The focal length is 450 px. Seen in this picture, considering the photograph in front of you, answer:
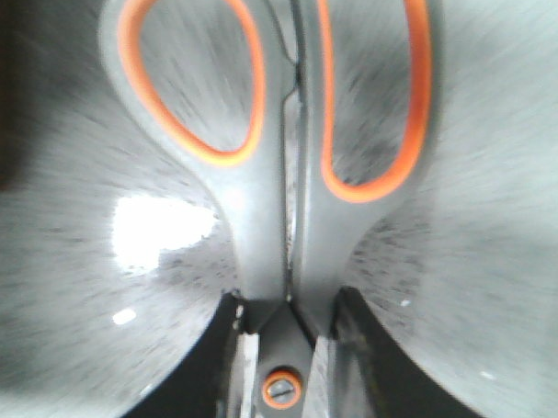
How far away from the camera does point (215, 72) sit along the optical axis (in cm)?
17.6

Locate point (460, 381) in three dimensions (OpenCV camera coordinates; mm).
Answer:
(77, 74, 195)

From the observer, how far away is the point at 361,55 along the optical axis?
180 mm

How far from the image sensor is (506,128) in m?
0.19

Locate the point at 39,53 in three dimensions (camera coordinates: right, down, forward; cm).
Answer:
(-9.1, -5.9, 17.3)

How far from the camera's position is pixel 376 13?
0.585 ft

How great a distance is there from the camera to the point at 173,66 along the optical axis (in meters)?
0.17

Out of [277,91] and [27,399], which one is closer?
[277,91]

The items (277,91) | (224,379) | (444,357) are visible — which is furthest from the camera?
(444,357)

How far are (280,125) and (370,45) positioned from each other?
9.5 cm

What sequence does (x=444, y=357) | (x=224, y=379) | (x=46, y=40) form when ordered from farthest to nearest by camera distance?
(x=444, y=357) → (x=46, y=40) → (x=224, y=379)

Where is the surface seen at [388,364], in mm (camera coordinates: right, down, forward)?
(19, 26, 77)

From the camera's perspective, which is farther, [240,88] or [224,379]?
[240,88]

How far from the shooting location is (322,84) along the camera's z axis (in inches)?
4.09

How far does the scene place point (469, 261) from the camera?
19.0 centimetres

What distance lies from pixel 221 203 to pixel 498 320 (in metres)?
0.14

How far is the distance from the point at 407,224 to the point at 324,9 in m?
0.11

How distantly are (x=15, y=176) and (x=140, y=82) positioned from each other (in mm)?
105

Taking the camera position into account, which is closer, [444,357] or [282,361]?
[282,361]

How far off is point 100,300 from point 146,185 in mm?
51

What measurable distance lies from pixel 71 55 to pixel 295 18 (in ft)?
0.36

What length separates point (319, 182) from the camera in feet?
0.35

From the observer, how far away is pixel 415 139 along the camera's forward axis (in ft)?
0.35
